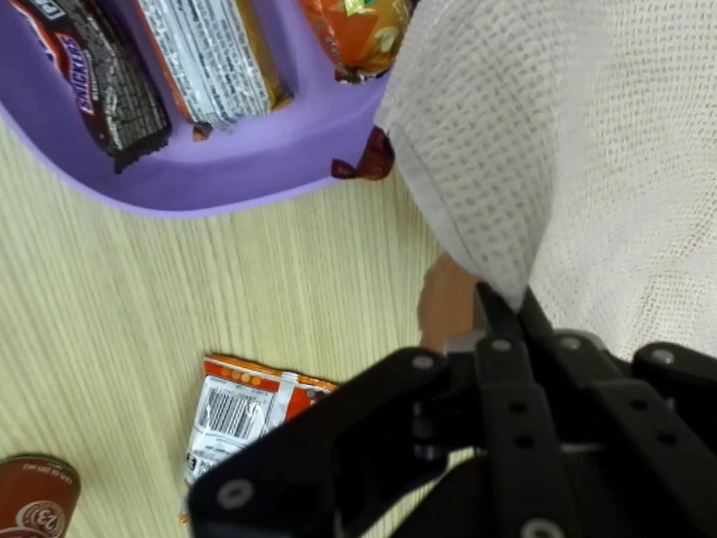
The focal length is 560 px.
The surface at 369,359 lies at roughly 366mm from the camera.
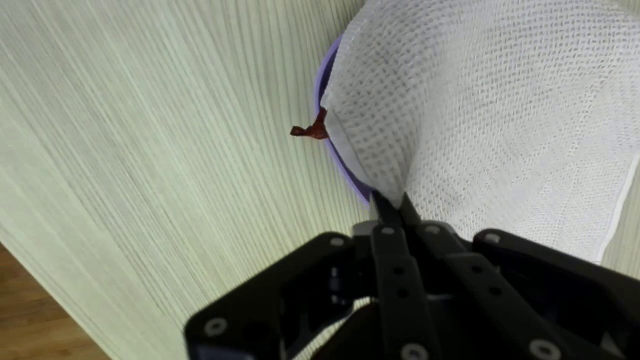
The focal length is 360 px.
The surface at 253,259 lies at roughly 374mm from the camera.
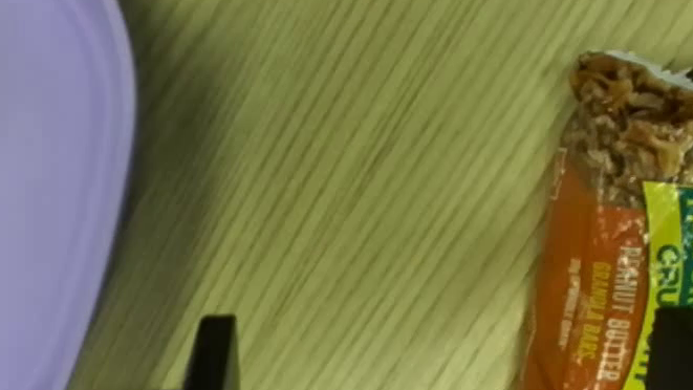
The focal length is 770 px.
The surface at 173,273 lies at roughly 220mm from the camera.
